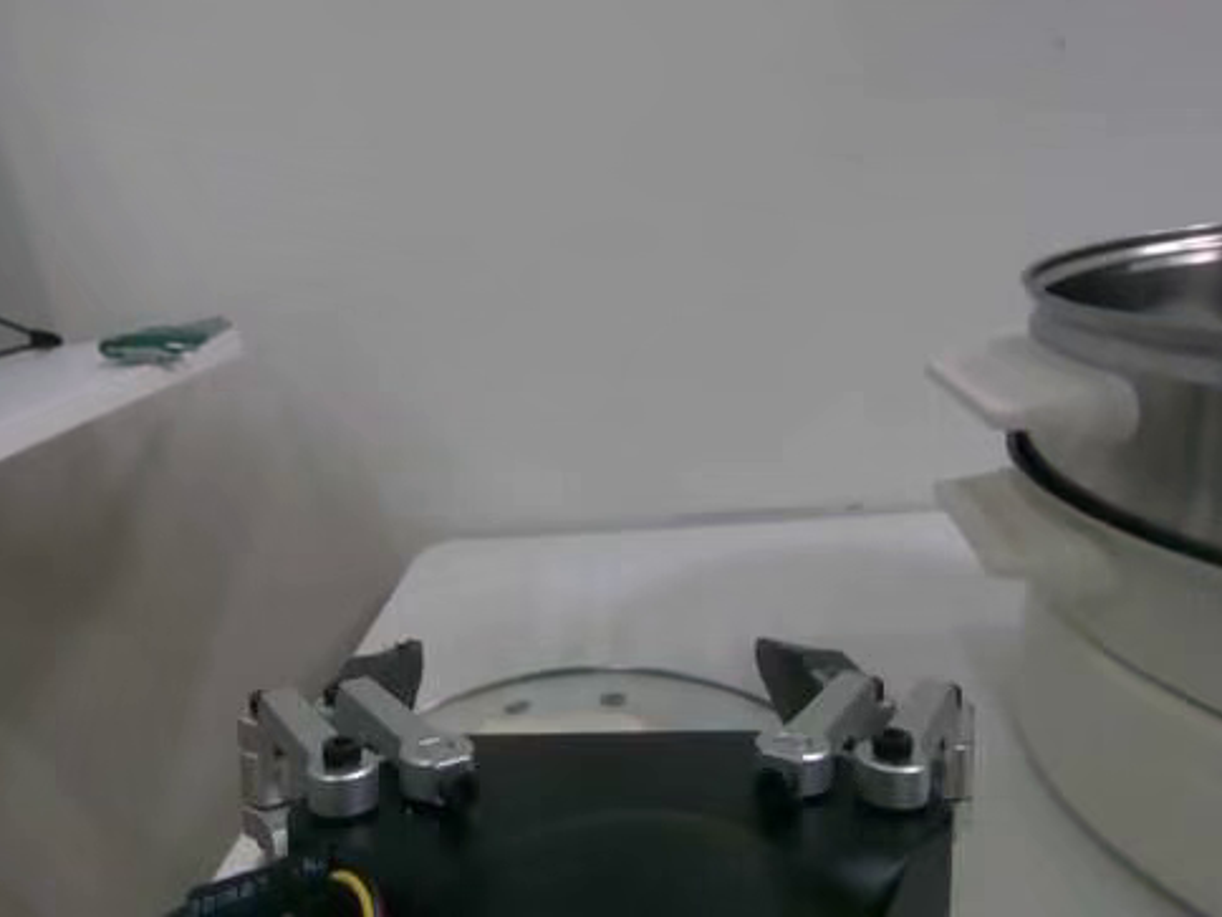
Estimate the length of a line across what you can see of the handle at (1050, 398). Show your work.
Real size ≈ 7.6 cm
Endpoints: (948, 356), (1132, 433)
Apparent size = √((1132 − 948)² + (433 − 356)²) = 199 px
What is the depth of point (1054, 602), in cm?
33.1
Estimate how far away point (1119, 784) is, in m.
0.311
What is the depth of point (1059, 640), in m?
0.337
